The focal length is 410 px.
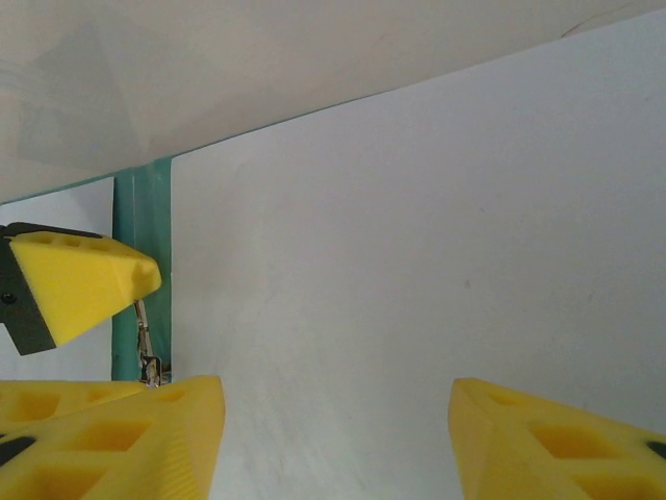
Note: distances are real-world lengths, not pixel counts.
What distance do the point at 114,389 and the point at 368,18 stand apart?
0.490 feet

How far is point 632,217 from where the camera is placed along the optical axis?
4.02 inches

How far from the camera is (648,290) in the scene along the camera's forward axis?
100mm

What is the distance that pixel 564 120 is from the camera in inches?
4.37

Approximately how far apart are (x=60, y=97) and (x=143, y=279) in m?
0.181

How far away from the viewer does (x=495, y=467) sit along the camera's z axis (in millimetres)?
70

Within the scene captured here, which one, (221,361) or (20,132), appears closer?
(221,361)

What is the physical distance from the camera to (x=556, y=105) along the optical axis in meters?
0.112

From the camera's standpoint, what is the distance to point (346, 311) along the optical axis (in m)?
0.148

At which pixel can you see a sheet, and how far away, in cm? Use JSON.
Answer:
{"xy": [416, 229], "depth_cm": 13.4}

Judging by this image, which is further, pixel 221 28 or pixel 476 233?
pixel 221 28

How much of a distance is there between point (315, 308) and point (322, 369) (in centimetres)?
2.3

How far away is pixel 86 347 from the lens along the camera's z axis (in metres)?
0.254

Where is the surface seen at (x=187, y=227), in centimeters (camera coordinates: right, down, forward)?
(-7.0, -1.1, 20.0)

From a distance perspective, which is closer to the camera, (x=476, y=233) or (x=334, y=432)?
(x=476, y=233)

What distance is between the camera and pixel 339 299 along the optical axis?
0.492ft

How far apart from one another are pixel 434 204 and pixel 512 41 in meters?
0.053

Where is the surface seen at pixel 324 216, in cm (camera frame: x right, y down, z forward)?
(-0.3, -1.3, 15.5)
